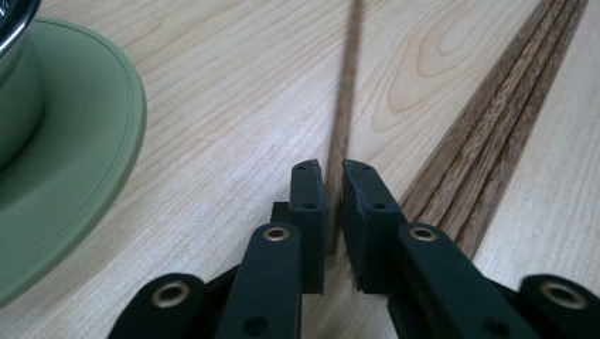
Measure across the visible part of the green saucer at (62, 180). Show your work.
Actual size ~ 4.1 cm
Edge pixels: (14, 161), (124, 183)
Apparent size = sqrt((124 - 14)**2 + (183 - 161)**2) = 112 px
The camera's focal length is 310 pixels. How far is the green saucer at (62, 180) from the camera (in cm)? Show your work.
Depth = focal length * actual size / apparent size = 310 * 4.1 / 112 = 11.3 cm
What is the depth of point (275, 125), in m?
0.133
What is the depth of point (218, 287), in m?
0.064
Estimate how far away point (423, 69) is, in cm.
15.4
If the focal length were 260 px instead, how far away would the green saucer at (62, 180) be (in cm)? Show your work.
Depth = focal length * actual size / apparent size = 260 * 4.1 / 112 = 9.5 cm
